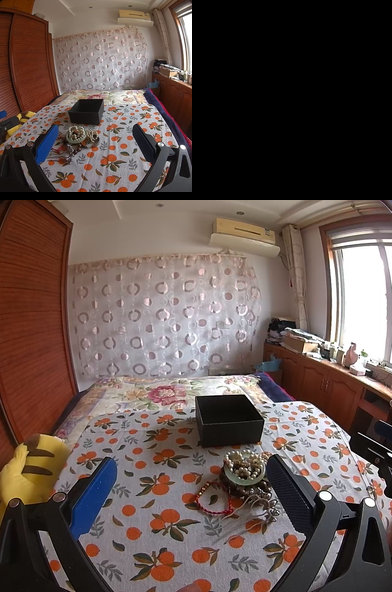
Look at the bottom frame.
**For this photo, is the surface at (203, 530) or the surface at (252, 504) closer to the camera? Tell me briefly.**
The surface at (203, 530), it seems.

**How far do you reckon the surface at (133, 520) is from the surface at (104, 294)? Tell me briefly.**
Approximately 225.5 centimeters.

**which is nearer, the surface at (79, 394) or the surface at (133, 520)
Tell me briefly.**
The surface at (133, 520).

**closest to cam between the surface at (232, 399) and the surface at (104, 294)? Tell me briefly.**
The closer one is the surface at (232, 399).

